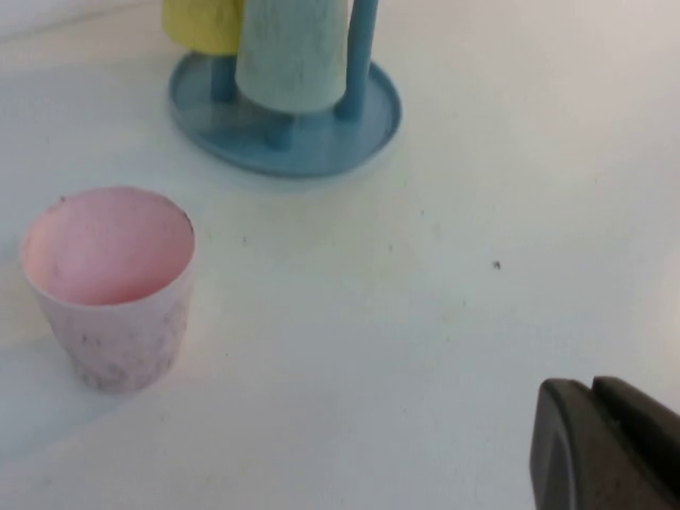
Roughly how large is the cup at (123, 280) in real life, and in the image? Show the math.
Physical size ≈ 9.9 cm
Endpoints: (80, 193), (167, 370)
Apparent size = √((167 - 80)² + (370 - 193)²) = 197 px
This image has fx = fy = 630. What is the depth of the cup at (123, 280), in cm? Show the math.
Depth = focal length · physical size / apparent size = 630 · 9.9 / 197 = 31.7 cm
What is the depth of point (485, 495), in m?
0.321
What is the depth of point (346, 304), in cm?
38.7
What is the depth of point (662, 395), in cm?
37.4
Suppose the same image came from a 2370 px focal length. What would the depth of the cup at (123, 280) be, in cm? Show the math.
Depth = focal length · physical size / apparent size = 2370 · 9.9 / 197 = 119.1 cm
